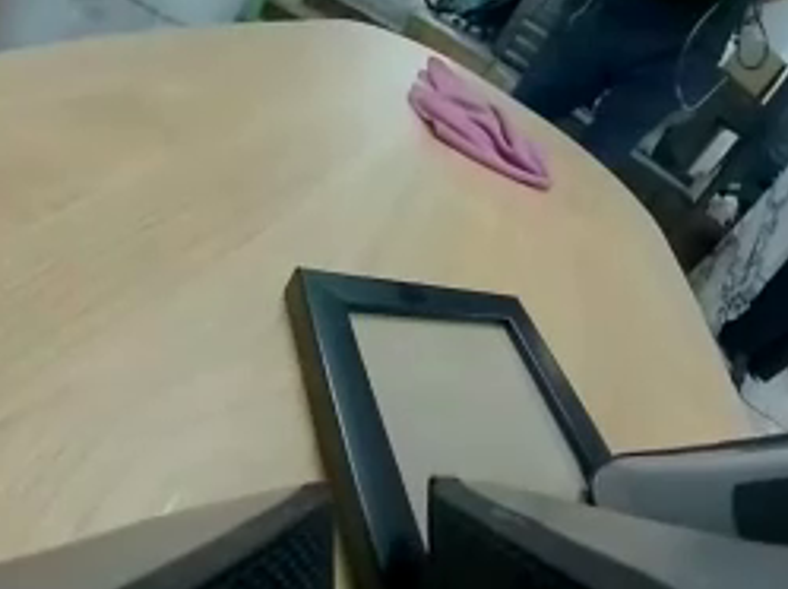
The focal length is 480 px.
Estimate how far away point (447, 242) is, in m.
0.257
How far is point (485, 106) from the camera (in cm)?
45.0
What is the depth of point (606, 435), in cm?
19.4
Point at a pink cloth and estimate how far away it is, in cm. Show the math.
Pixel: (482, 128)
Endpoints: (415, 81), (549, 177)
Size in the image = sqrt((549 - 415)^2 + (177 - 81)^2) = 165 px
Physical size: about 15.5 cm
Distance = focal length * physical size / size in the image = 480 * 15.5 / 165 = 45.1 cm
